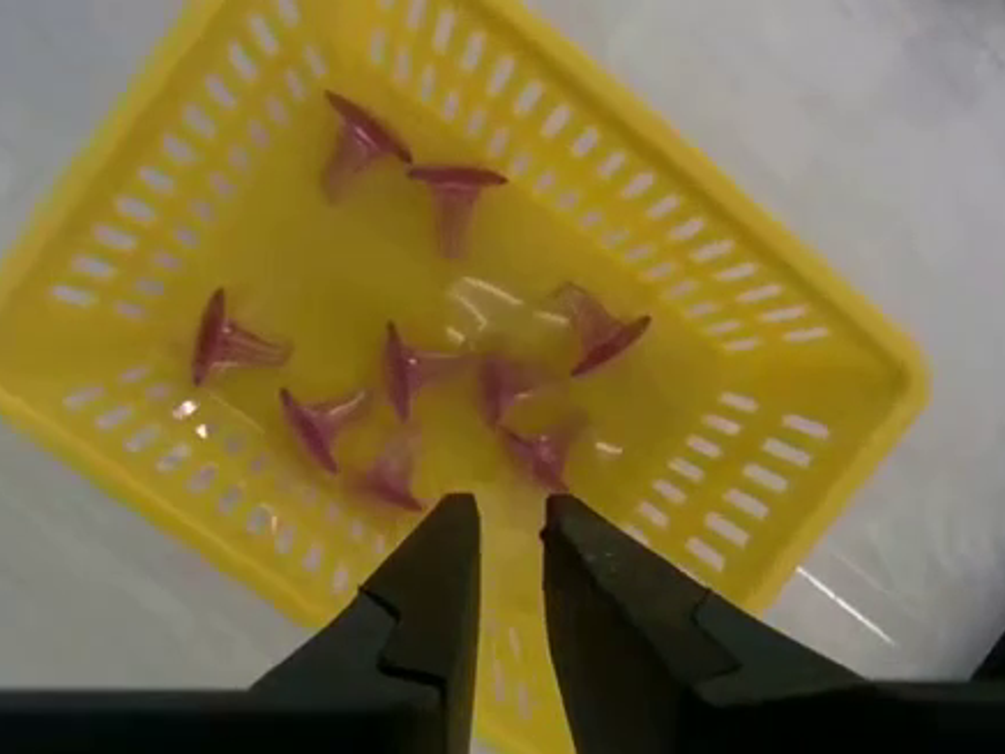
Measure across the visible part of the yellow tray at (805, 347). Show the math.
Real span ≈ 15.2 cm
Edges: (118, 105), (775, 589)
Apparent span = √((775 − 118)² + (589 − 105)²) = 816 px
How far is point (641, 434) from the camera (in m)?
0.197
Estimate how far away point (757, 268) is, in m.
0.152
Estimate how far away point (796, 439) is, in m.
0.165
